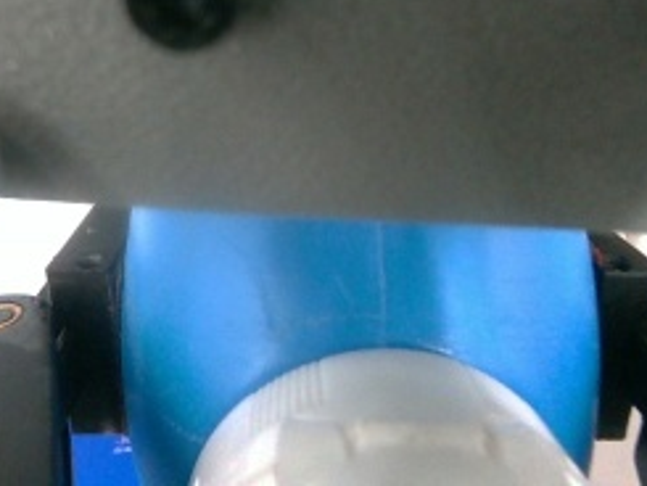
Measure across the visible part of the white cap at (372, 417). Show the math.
Actual size ≈ 3.2 cm
Opposite edges: (225, 417), (537, 417)
Apparent size = 537 − 225 = 312 px
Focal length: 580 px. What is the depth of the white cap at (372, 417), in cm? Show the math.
Depth = focal length × actual size ÷ apparent size = 580 × 3.2 ÷ 312 = 5.9 cm
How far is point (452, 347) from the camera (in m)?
0.065
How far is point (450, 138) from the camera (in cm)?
5.0
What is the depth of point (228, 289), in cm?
6.9
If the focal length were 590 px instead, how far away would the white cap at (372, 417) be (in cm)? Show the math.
Depth = focal length × actual size ÷ apparent size = 590 × 3.2 ÷ 312 = 6.1 cm
